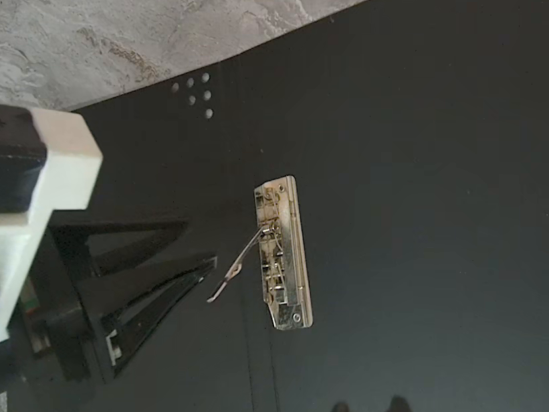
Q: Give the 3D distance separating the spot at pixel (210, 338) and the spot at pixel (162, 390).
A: 60 millimetres.
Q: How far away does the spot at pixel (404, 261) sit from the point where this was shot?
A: 281 millimetres.
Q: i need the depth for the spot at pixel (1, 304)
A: 214 millimetres.
